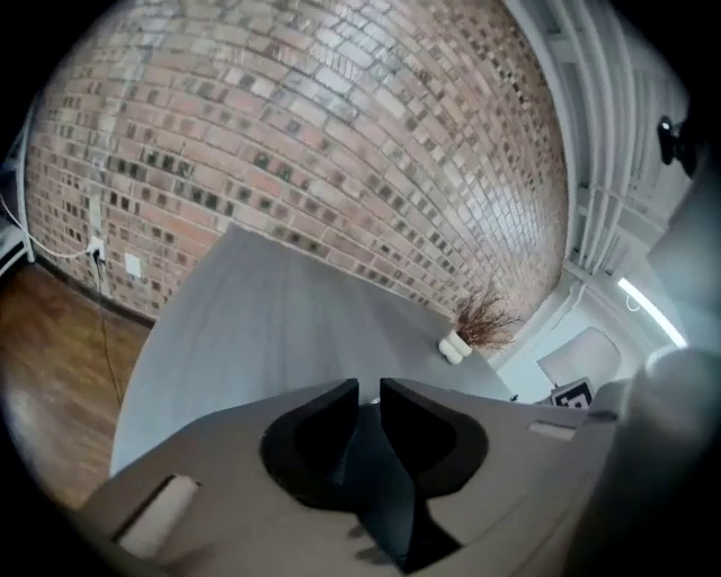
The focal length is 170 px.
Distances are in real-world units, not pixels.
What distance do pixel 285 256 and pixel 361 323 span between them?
253 mm

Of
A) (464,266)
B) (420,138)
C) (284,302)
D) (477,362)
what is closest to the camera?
(284,302)

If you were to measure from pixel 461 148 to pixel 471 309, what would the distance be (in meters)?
0.63

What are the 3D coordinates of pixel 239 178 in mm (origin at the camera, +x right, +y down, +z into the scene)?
(-381, -339, 390)

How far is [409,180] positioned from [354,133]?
254 millimetres

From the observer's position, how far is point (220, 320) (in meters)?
0.18

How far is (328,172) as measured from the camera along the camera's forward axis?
1.539ft

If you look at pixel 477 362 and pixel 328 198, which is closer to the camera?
pixel 328 198

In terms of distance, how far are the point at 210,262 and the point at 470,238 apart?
40.78 inches

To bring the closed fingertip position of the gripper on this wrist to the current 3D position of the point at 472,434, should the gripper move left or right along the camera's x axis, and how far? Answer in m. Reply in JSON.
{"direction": "right", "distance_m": 0.028}

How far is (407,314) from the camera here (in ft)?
1.98

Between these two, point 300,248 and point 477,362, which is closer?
point 300,248

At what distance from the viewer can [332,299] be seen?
39.1cm

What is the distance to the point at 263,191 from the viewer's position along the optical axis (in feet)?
1.44

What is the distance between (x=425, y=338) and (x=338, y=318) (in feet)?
1.09

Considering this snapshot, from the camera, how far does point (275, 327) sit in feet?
0.76

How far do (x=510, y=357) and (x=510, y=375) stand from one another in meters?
0.33

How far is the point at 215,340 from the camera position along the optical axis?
0.16 metres

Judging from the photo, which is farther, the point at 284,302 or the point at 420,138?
the point at 420,138

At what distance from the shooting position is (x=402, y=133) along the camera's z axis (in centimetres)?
44.2

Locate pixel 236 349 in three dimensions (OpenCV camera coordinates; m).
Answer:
(-0.154, 0.071, 0.168)

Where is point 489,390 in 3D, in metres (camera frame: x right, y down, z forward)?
(0.464, 0.375, 0.495)

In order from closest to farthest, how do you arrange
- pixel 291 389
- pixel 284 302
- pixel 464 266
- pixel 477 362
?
1. pixel 291 389
2. pixel 284 302
3. pixel 477 362
4. pixel 464 266

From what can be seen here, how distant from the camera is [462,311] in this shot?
0.50 metres

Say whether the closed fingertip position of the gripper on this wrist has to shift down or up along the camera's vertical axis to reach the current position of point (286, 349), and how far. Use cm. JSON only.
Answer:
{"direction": "down", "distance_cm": 2.9}

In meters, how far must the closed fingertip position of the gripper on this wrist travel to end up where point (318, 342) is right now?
0.18

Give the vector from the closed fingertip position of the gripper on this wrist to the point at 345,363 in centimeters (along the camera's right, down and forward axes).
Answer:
(-4.0, 6.5, 15.1)
